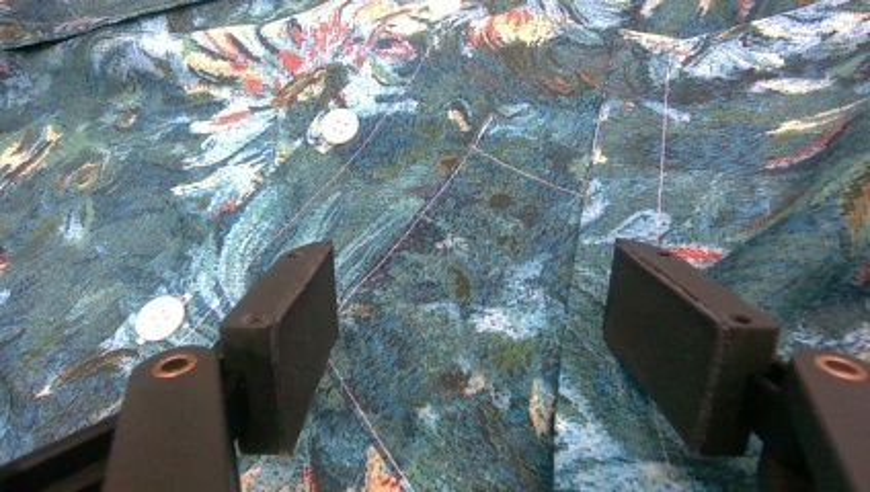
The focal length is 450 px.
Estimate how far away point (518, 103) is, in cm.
15.3
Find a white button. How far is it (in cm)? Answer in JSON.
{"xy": [339, 126], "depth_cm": 15.5}
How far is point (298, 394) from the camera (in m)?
0.07
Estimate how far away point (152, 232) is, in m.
0.15
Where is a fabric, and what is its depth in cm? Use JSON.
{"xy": [577, 124], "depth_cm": 14.4}
